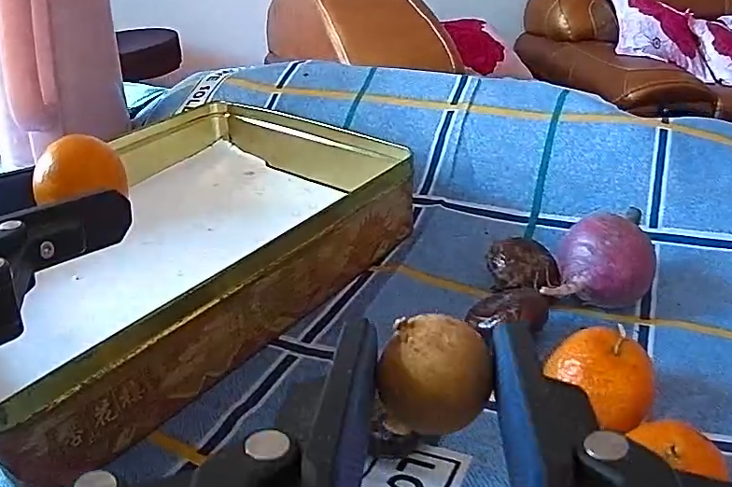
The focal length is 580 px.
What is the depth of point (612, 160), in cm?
36.6
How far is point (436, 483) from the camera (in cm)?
19.4
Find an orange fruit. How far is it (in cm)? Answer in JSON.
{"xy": [607, 364], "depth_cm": 20.4}
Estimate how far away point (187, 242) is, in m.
0.332
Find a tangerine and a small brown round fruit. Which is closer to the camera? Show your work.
Tangerine: pixel (77, 166), depth: about 16.8 cm
Small brown round fruit: pixel (435, 364), depth: about 10.9 cm
Depths: 10.9 < 16.8
Closer: small brown round fruit
